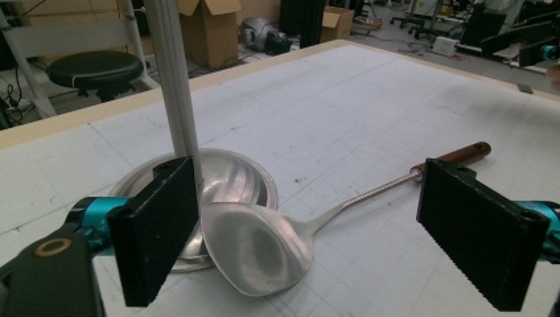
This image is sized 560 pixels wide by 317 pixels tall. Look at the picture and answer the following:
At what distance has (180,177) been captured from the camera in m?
0.088

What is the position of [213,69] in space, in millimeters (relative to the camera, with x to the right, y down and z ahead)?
(-554, -739, 2371)

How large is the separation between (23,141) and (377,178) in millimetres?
380

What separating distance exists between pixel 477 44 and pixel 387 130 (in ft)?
11.594

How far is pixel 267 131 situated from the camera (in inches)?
14.03

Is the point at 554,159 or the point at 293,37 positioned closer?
the point at 554,159

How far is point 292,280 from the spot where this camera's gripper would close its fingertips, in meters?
0.110

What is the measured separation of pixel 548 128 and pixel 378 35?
12.091ft

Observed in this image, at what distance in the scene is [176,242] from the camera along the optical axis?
0.083 meters

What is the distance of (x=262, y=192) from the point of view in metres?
0.265

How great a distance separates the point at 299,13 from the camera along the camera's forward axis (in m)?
3.135

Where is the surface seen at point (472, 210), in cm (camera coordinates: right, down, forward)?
(5.1, 1.4, 7.5)

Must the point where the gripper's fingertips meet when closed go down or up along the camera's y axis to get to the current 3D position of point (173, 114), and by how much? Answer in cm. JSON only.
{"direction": "up", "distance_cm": 3.8}

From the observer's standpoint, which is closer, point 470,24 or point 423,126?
point 423,126

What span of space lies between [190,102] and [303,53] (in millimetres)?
512

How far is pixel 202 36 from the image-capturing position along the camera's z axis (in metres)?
2.210

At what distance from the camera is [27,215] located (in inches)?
9.03

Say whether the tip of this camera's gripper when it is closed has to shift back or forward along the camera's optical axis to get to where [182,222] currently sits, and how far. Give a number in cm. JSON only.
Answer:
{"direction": "back", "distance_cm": 2.6}

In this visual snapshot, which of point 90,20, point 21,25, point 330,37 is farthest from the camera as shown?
point 330,37

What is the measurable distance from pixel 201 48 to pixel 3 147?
87.08 inches

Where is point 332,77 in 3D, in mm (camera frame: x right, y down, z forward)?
(94, -148, 522)

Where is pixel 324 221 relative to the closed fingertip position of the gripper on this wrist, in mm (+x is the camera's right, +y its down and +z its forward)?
(28, 46, 130)

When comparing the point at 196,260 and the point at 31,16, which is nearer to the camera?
the point at 196,260

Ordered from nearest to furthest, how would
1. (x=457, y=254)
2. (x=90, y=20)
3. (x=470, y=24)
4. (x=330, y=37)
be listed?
(x=457, y=254) < (x=90, y=20) < (x=330, y=37) < (x=470, y=24)

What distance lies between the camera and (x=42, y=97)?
1.629 meters

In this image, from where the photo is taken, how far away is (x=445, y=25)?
3870 millimetres

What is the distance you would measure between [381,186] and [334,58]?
1.398 feet
